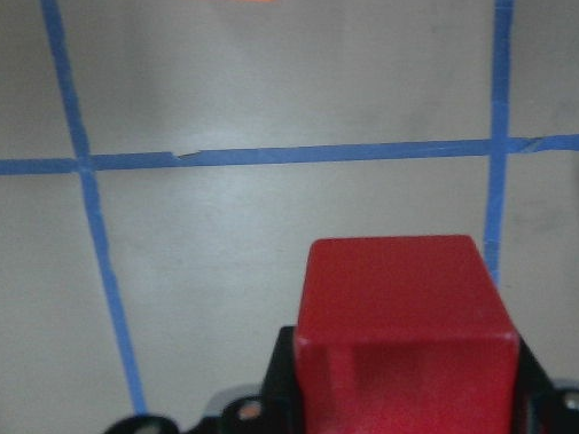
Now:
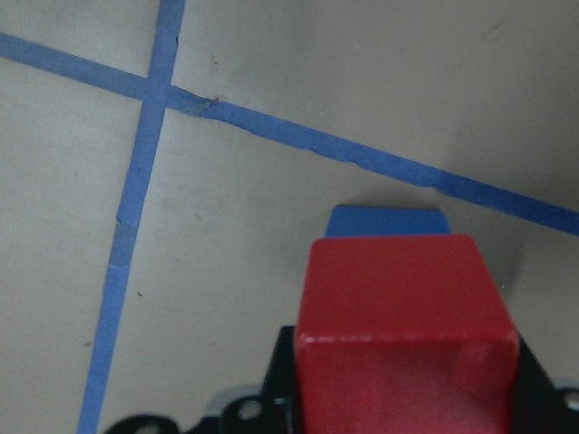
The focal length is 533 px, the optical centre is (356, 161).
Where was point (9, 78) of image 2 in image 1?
[392, 171]
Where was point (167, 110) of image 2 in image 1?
[508, 155]
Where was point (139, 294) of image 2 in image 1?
[508, 286]
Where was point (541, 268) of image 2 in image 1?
out of view
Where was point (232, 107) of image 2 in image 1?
[555, 138]
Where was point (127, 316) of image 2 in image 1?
hidden
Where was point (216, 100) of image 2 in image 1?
[543, 136]
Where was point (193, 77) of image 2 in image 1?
[523, 127]
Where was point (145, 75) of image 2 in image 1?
[488, 137]
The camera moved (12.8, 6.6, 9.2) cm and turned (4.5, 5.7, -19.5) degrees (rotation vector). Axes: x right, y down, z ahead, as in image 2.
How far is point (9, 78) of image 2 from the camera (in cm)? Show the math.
In image 1: (392, 171)
Lens distortion: small
With the camera's turn undone = (392, 171) rotated by (-4.5, -5.7, 19.5) degrees = (327, 215)
Disparity in x = 327 - 9 = 318 px
Pixels from centre = 327 - 356 = -29 px
Depth = (focal length * move right - pixels from centre * move ahead) / disparity = (533 * 12.8 - (-29) * 9.2) / 318 = (6822.4 - (-266.8)) / 318 = 7089.2 / 318 = 22.3 cm
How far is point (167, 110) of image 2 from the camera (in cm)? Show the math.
In image 1: (508, 155)
Lens distortion: small
With the camera's turn undone = (508, 155) rotated by (-4.5, -5.7, 19.5) degrees = (440, 237)
Disparity in x = 440 - 167 = 273 px
Pixels from centre = 440 - 356 = 84 px
Depth = (focal length * move right - pixels from centre * move ahead) / disparity = (533 * 12.8 - 84 * 9.2) / 273 = (6822.4 - 772.8) / 273 = 6049.6 / 273 = 22.2 cm
